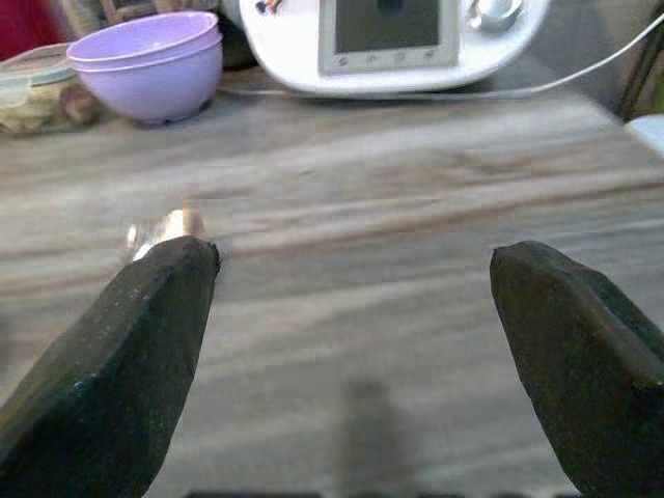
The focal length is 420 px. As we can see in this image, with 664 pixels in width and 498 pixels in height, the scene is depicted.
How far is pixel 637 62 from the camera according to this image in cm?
63.5

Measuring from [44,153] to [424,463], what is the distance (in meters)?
0.394

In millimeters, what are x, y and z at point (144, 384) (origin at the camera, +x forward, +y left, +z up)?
(65, 29, -22)

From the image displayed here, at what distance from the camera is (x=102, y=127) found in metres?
0.396

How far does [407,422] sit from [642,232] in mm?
154

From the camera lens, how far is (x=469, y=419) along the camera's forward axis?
0.455 ft

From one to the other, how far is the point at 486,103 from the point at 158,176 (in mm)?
265

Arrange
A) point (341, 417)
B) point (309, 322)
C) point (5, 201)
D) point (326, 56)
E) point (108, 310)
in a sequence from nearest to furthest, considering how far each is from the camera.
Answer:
1. point (108, 310)
2. point (341, 417)
3. point (309, 322)
4. point (5, 201)
5. point (326, 56)

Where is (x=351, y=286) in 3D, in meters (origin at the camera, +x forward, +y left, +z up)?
(0.194, -0.008, -0.021)

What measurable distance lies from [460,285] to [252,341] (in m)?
0.094

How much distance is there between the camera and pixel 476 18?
1.069 ft

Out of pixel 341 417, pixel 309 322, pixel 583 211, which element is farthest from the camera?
pixel 583 211

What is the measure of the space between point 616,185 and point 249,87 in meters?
0.341

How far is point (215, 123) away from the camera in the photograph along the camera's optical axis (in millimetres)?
371

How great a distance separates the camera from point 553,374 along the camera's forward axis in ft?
0.248

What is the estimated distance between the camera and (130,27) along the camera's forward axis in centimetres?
41.1

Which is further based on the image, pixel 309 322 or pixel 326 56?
pixel 326 56

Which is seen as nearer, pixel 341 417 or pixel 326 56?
pixel 341 417

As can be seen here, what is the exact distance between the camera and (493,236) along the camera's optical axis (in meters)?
0.213

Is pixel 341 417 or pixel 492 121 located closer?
pixel 341 417

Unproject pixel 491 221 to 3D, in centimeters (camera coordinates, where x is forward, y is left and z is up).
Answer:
(22.2, -8.4, 1.1)

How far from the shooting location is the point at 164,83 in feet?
1.151

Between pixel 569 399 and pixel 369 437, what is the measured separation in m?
0.082
